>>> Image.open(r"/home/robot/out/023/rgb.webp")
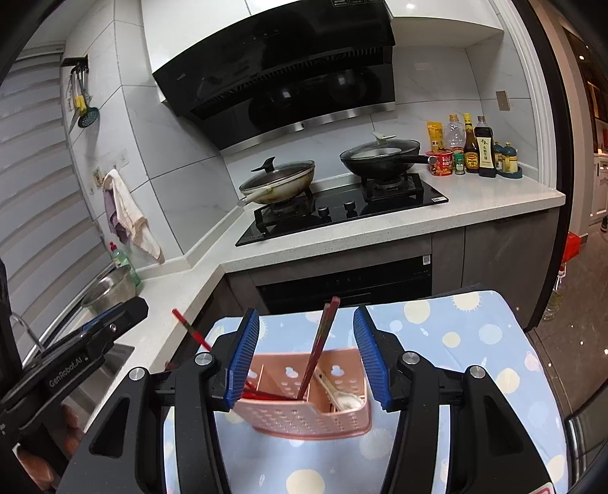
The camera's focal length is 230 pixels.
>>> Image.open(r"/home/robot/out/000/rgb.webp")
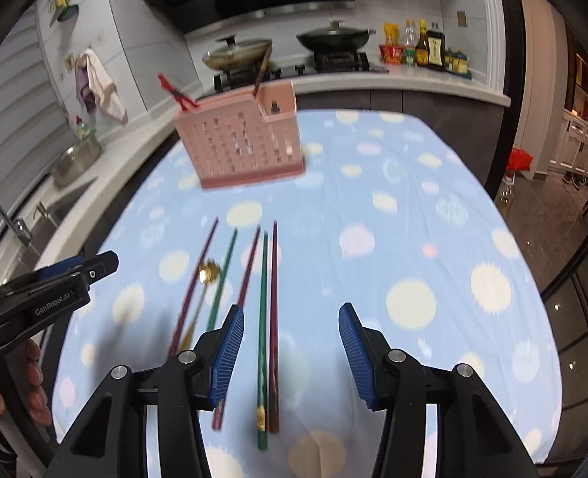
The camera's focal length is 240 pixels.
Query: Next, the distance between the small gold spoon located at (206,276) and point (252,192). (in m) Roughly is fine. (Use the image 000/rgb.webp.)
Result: About 0.16 m
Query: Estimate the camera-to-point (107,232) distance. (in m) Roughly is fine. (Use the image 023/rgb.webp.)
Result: About 0.77 m
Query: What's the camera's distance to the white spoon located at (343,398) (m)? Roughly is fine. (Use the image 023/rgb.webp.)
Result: About 0.28 m
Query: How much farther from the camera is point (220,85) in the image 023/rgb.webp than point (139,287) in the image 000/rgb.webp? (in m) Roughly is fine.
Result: 0.40 m
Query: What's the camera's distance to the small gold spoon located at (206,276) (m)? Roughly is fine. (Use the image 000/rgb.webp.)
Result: About 0.25 m
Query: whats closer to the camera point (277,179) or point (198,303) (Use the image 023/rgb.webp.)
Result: Point (198,303)
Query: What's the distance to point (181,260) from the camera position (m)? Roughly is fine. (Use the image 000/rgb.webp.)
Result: About 0.29 m
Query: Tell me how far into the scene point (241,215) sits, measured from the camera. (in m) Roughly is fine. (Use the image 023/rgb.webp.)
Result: About 1.22 m
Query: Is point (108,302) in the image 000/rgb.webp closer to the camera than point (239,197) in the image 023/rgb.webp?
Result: Yes
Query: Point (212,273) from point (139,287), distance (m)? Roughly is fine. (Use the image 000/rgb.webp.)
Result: About 0.12 m
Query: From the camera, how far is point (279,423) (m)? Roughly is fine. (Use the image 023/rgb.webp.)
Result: About 0.24 m
